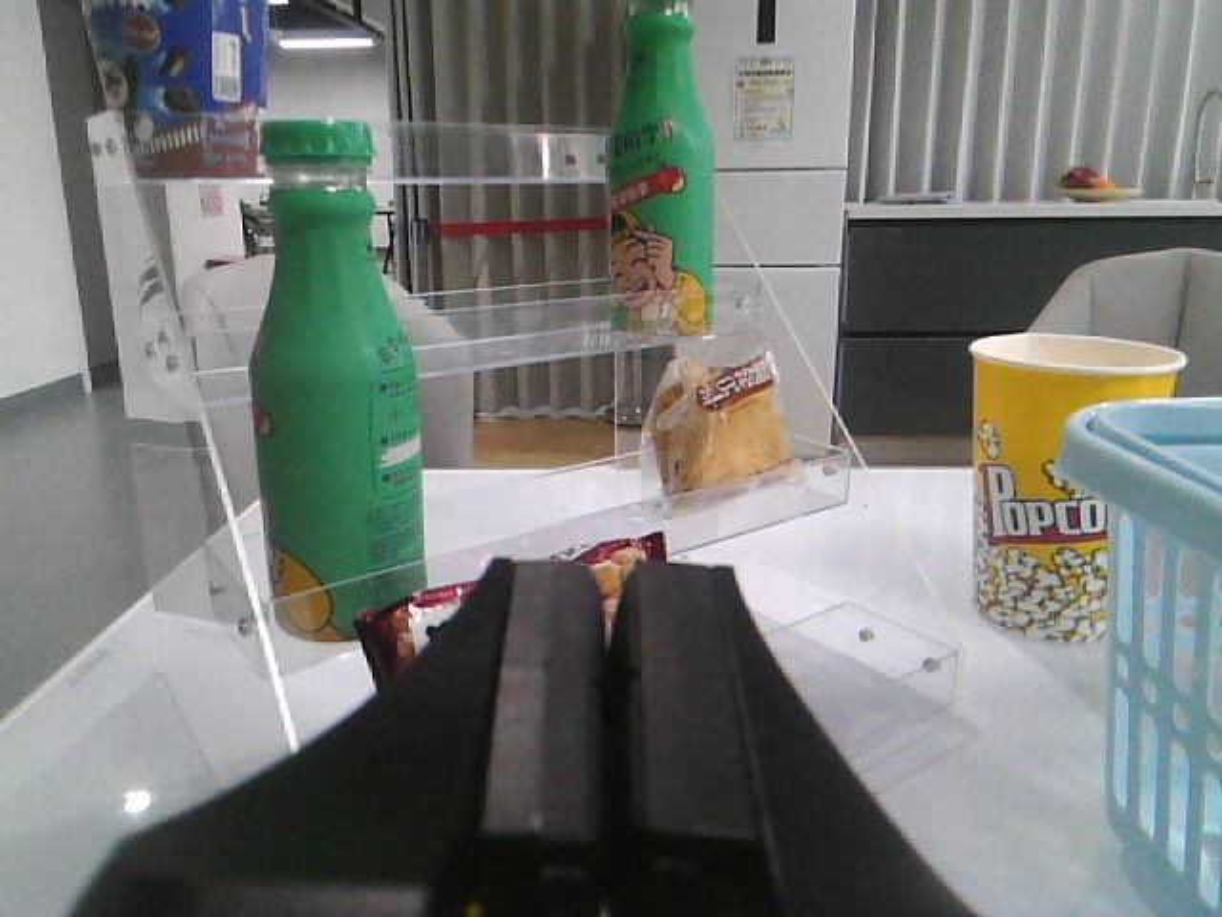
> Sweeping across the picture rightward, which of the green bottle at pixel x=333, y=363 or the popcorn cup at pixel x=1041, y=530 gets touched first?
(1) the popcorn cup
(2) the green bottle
2
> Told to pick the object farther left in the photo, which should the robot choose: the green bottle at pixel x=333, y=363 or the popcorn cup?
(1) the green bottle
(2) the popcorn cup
1
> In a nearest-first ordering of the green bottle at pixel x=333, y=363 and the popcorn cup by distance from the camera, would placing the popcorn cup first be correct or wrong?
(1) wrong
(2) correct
1
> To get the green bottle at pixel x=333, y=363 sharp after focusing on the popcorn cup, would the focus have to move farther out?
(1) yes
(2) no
2
